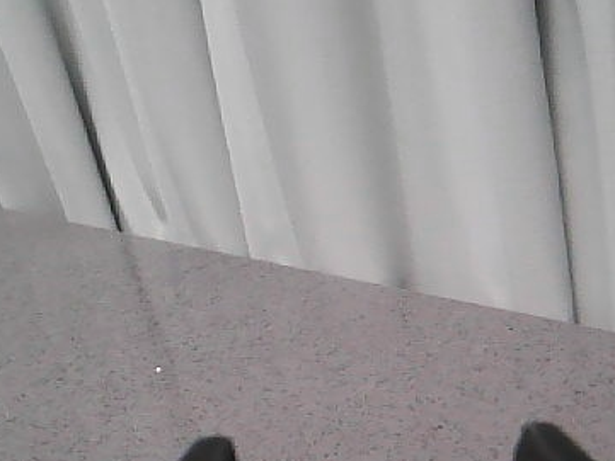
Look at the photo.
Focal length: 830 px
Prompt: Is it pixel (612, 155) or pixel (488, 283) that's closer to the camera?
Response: pixel (612, 155)

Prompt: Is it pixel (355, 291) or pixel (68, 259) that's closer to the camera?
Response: pixel (355, 291)

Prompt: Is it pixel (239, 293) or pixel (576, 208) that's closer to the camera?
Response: pixel (576, 208)

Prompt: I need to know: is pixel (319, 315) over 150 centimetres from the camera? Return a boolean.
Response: false

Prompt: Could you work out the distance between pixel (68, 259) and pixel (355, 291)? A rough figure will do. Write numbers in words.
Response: thirty-eight centimetres

